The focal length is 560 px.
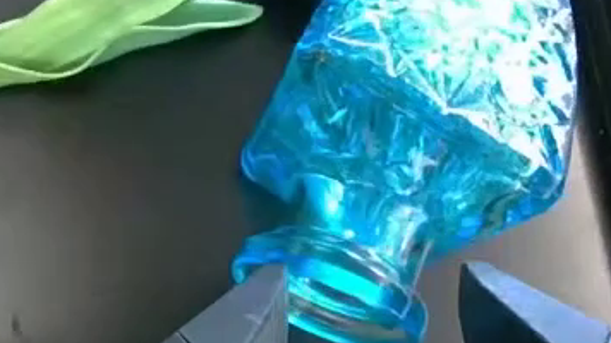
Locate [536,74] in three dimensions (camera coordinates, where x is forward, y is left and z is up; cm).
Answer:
(12.7, -5.3, 2.2)

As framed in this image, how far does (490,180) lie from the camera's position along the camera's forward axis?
0.12 m

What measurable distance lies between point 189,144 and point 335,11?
6.9 centimetres

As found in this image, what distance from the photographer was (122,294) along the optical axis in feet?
0.51

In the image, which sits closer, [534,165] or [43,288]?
[534,165]

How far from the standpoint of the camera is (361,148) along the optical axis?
4.77 inches

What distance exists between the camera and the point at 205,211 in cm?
16.8

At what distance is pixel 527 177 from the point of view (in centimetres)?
12.0

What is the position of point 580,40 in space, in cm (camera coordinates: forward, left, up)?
(22.2, -11.2, 5.3)

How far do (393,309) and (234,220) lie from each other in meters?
0.07

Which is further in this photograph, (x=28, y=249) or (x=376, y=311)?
(x=28, y=249)

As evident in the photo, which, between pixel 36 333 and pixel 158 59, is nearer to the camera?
pixel 36 333

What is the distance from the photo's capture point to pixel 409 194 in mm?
121

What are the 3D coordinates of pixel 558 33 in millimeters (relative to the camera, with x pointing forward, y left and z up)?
(136, -63, 34)

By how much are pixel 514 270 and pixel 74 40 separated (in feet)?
0.52

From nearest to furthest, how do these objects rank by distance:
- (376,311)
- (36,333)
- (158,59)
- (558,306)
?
(558,306) → (376,311) → (36,333) → (158,59)

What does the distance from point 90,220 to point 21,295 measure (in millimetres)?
26

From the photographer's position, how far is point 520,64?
0.413ft

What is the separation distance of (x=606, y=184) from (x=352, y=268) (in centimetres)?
14.2

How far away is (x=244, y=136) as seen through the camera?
17.9cm

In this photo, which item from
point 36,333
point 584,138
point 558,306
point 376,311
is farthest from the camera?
point 584,138

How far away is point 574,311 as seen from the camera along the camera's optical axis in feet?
0.26

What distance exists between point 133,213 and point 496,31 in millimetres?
109
